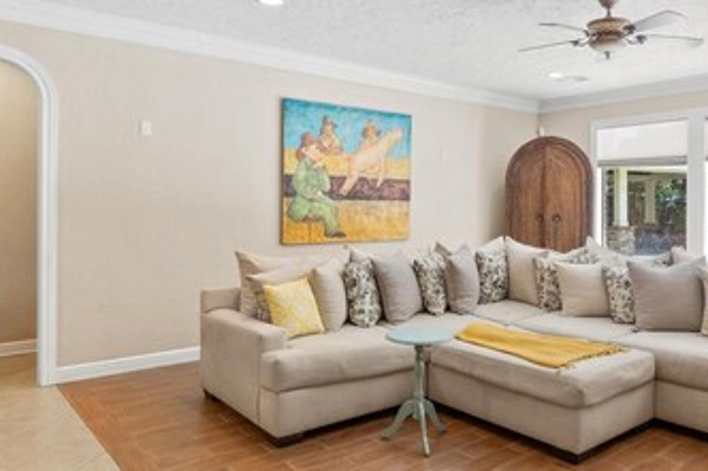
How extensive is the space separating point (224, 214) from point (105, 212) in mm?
888

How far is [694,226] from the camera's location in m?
5.75

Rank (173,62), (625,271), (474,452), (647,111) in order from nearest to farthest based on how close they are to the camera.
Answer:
(474,452) < (625,271) < (173,62) < (647,111)

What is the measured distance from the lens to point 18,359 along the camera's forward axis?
5.46m

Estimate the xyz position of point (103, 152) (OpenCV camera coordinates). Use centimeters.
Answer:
(-177, -62, 472)

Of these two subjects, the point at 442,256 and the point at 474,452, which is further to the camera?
the point at 442,256

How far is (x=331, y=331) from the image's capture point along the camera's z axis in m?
3.88

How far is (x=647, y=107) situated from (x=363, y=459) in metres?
5.00

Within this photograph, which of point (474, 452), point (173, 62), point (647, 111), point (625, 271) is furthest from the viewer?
point (647, 111)

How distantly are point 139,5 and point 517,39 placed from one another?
108 inches

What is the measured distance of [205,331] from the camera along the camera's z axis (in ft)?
13.2

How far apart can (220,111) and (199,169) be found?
1.67 feet

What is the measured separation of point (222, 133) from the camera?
17.0ft

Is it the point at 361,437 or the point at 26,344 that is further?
the point at 26,344

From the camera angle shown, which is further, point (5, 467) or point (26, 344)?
point (26, 344)

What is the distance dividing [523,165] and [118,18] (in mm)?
4274

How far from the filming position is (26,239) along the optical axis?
5779mm

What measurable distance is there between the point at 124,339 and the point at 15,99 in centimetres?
243

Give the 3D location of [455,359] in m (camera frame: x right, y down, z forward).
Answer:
(0.61, 0.72, 3.53)

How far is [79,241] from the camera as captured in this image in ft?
15.3

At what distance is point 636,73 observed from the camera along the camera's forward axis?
552 cm

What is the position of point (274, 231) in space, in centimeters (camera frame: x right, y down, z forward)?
(-66, -5, 550)

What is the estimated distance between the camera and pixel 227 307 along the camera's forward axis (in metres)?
4.16
